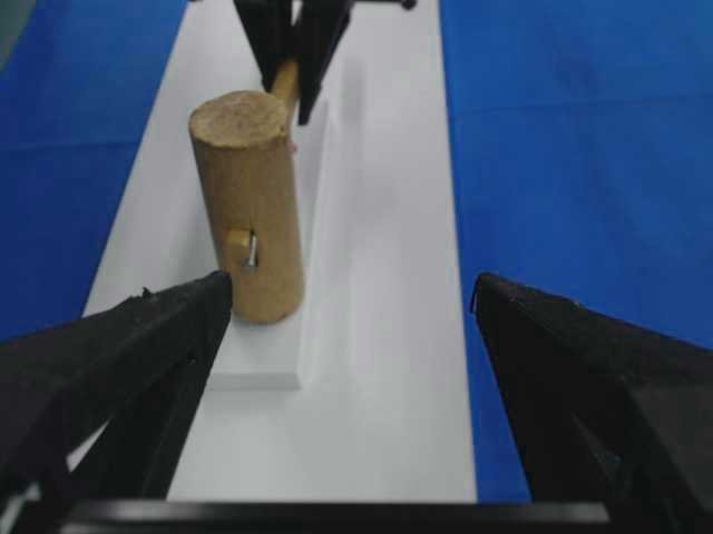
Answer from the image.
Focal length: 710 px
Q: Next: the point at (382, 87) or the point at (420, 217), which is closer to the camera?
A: The point at (420, 217)
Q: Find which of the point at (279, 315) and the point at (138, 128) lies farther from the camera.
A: The point at (138, 128)
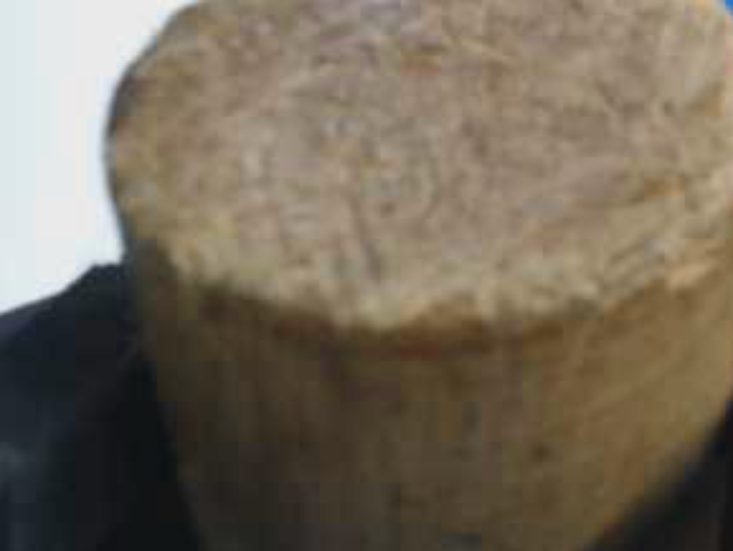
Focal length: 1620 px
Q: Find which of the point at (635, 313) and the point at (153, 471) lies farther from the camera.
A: The point at (153, 471)
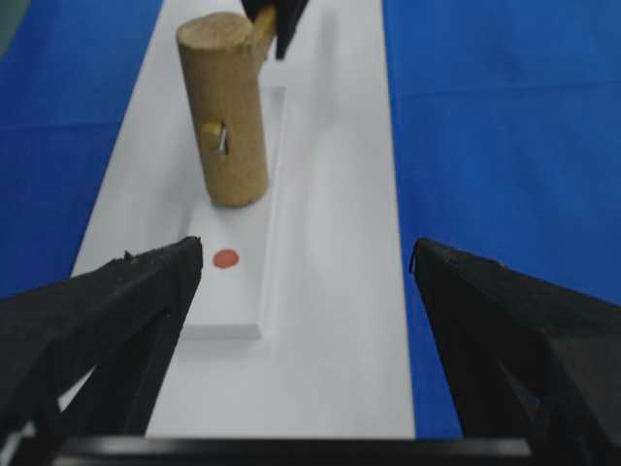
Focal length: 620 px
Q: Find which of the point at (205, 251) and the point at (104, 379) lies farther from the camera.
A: The point at (205, 251)
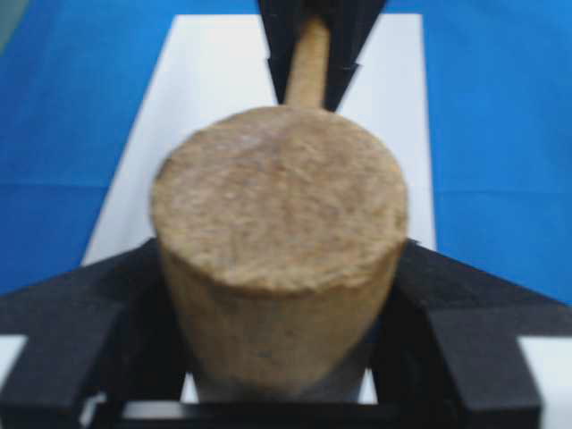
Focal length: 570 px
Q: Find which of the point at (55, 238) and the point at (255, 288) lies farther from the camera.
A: The point at (55, 238)
